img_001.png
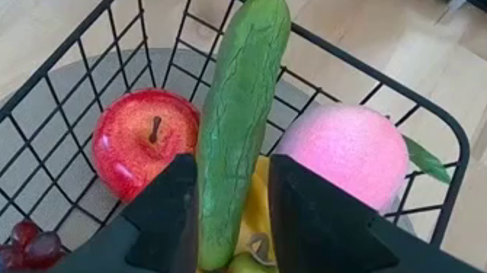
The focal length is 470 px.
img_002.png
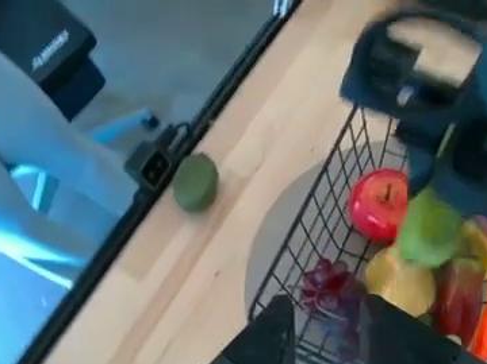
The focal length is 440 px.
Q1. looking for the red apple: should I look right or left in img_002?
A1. right

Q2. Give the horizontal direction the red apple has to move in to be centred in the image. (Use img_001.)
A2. right

